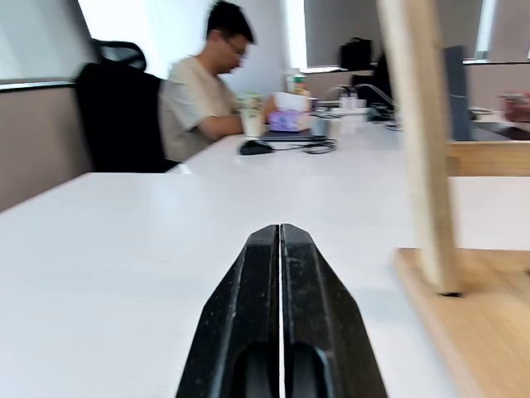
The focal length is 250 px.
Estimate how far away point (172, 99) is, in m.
0.97
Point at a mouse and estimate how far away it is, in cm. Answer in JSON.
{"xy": [249, 148], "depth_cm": 72.4}
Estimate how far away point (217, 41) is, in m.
0.99
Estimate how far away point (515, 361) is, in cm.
14.8
